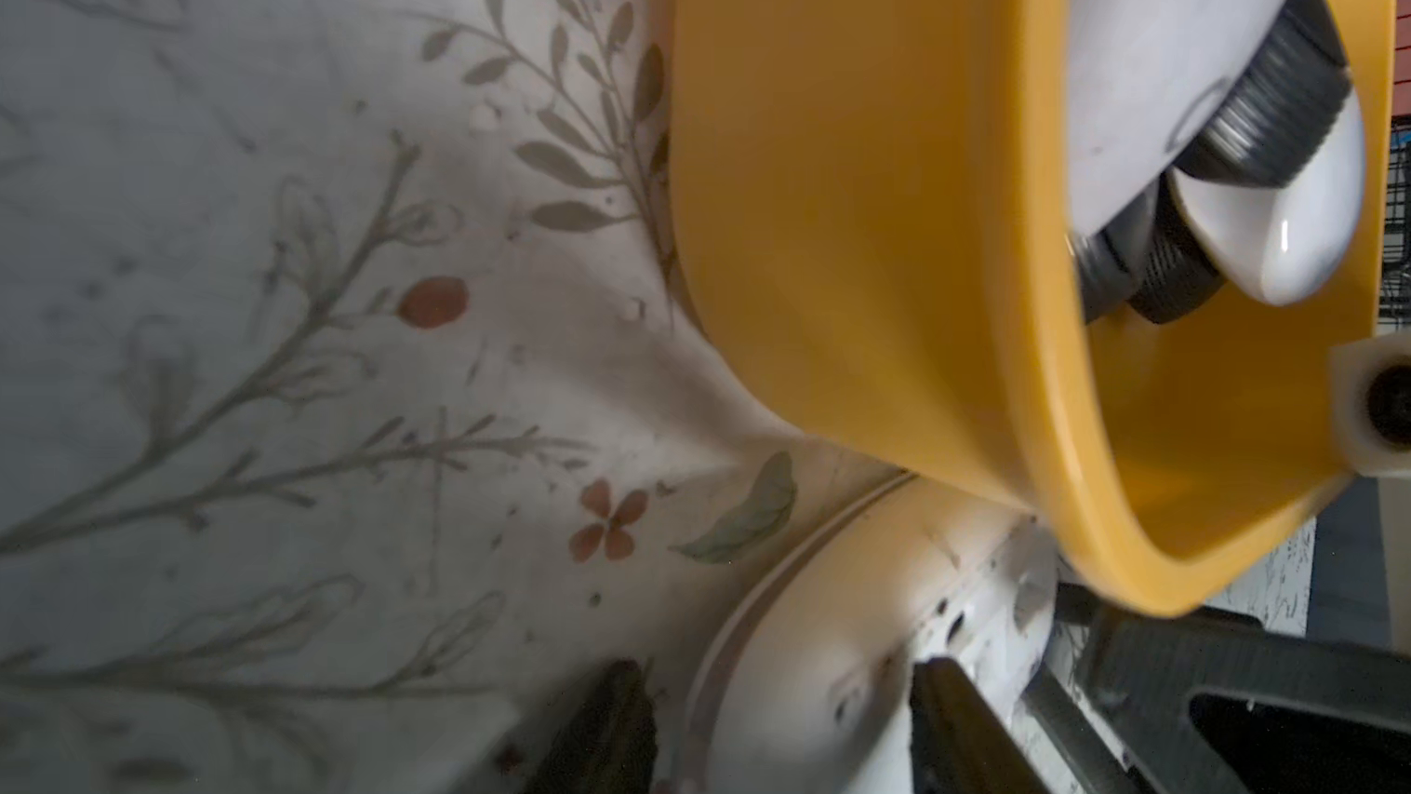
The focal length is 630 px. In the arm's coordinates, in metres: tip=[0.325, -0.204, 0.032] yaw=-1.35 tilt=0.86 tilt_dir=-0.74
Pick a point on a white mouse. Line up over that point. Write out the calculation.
White mouse: pixel (1291, 242)
Where the gripper would land: (773, 690)
Offset right in the picture ≈ 0.135 m
Offset up in the picture ≈ 0.070 m
Picture right, in the arm's axes = (cos(yaw), sin(yaw)) = (cos(-1.35), sin(-1.35)) = (0.219, -0.976)
Picture up, in the arm's axes = (-sin(yaw), cos(yaw)) = (0.976, 0.219)
Move = offset right · picture right + offset up · picture up = 0.135 · (0.219, -0.976) + 0.070 · (0.976, 0.219) = (0.098, -0.116) m
New position = tip + move = (0.325, -0.204) + (0.098, -0.116) = (0.423, -0.320) m
Distance to move = √(0.098² + (-0.116)²) = 0.152 m
Lined up to begin with (within 0.02 m)? 0.152 ≥ 0.02, so no
